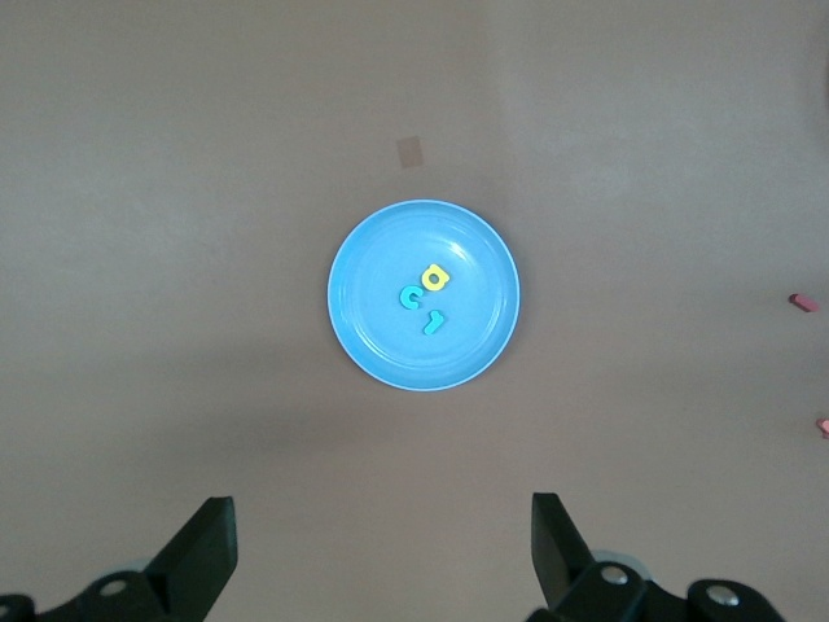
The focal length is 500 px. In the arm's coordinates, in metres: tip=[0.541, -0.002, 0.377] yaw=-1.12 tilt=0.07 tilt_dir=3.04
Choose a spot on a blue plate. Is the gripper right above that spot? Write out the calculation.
Blue plate: at (377, 280)
Where the gripper would land: (422, 322)
Offset right in the image ≈ -0.047 m
Offset up in the image ≈ 0.045 m
Image right, in the arm's axes = (cos(yaw), sin(yaw)) = (cos(-1.12), sin(-1.12)) = (0.436, -0.900)
Image up, in the arm's axes = (-sin(yaw), cos(yaw)) = (0.900, 0.436)
Move = offset right * image right + offset up * image up = -0.047 * (0.436, -0.900) + 0.045 * (0.900, 0.436) = (0.020, 0.062) m
Target = tip + move = (0.541, -0.002) + (0.020, 0.062) = (0.561, 0.060) m
Length of the move = sqrt(0.020^2 + 0.062^2) = 0.065 m
Lined up (within 0.02 m)? 0.065 >= 0.02, so no
